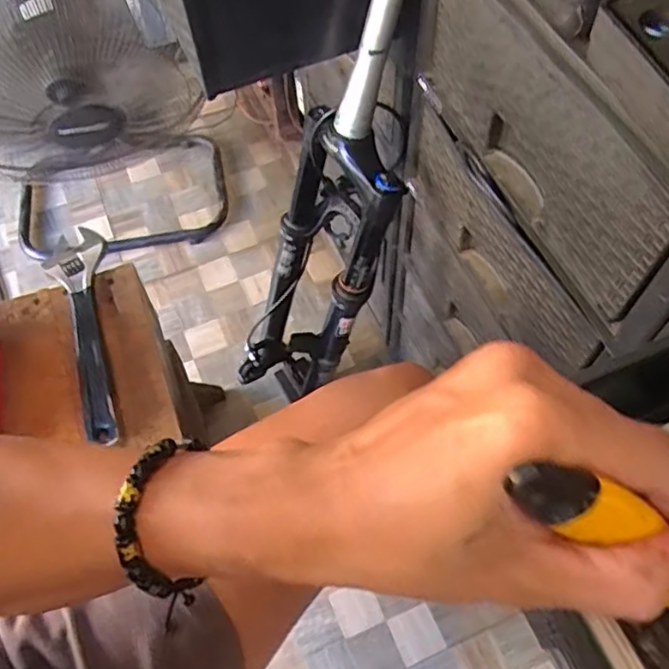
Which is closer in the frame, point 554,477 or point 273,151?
point 554,477

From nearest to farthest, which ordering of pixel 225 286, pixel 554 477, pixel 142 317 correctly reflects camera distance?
pixel 554 477
pixel 142 317
pixel 225 286

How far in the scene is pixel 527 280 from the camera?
1.916 ft

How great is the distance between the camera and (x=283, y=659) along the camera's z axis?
3.146 ft

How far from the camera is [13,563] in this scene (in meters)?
0.272

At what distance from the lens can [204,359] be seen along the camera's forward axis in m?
1.201

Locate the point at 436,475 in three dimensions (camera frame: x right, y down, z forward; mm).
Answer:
(32, 44, 202)

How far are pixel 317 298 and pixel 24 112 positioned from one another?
0.585 m

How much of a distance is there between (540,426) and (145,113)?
3.429 ft

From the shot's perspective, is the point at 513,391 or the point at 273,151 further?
the point at 273,151

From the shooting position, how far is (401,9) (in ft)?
1.970

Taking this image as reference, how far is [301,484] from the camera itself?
0.228 meters

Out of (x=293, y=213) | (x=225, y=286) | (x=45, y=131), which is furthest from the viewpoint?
(x=225, y=286)

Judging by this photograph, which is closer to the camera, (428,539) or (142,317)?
(428,539)

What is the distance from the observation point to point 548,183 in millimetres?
505

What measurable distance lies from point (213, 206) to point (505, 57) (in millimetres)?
973

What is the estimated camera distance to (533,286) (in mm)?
576

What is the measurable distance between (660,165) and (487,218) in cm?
23.3

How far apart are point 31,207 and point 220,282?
0.460m

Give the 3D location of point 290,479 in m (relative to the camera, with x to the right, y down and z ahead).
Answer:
(-0.016, 0.052, 0.232)

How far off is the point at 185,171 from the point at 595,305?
3.695ft

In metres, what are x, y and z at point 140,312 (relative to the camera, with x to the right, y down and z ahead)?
(-0.228, -0.026, 0.757)

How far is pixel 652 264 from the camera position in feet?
1.389
